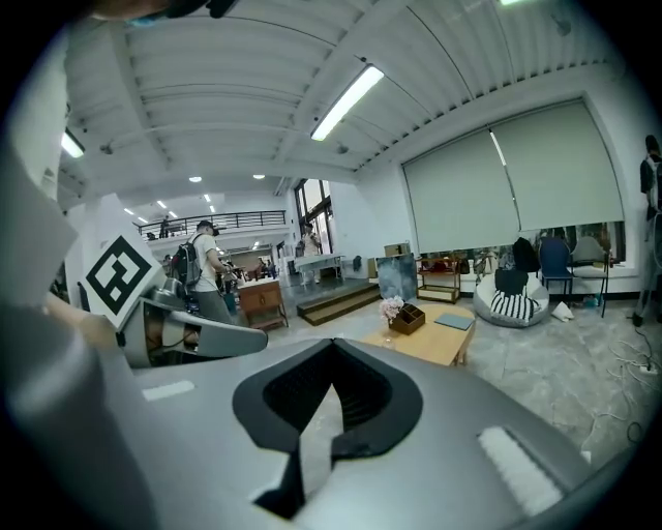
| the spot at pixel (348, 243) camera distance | 163.5in |
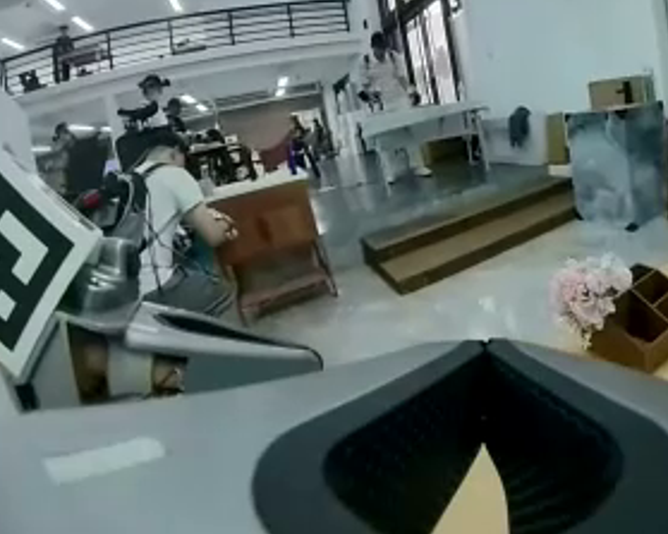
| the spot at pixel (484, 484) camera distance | 19.2in |
